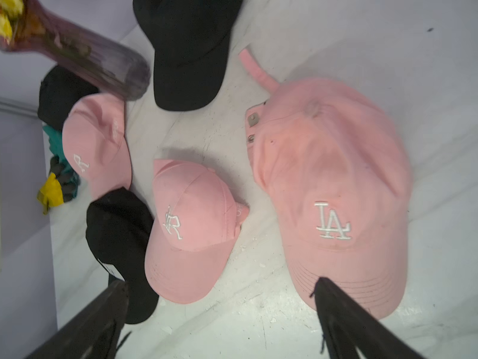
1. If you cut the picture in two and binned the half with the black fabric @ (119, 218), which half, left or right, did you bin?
Left
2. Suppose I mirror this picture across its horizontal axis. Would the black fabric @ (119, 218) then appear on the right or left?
Left
